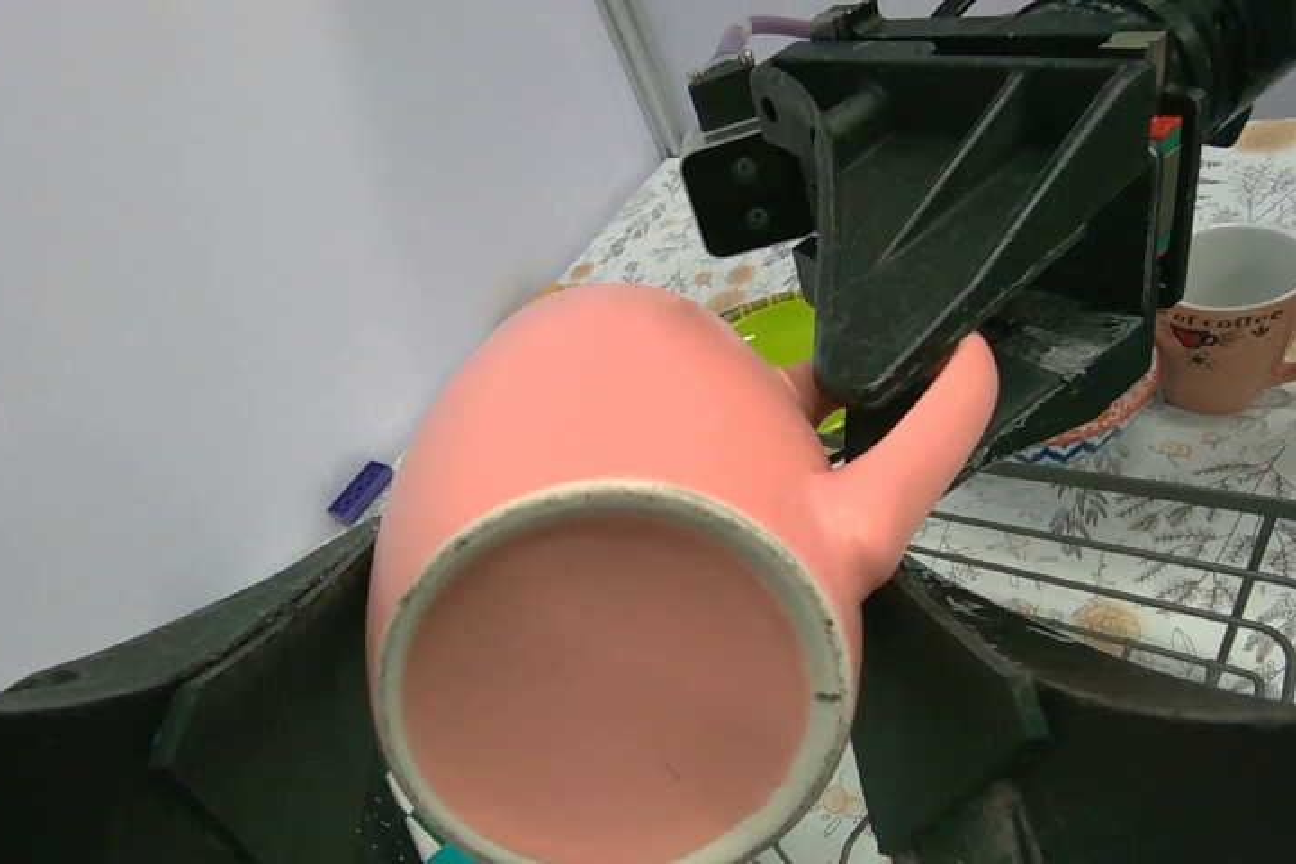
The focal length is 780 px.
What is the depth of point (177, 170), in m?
0.561
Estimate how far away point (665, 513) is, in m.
0.084
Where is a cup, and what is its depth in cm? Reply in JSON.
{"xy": [1224, 341], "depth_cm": 37.7}
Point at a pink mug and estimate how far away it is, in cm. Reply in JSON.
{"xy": [636, 553], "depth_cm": 8.5}
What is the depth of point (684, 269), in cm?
75.1
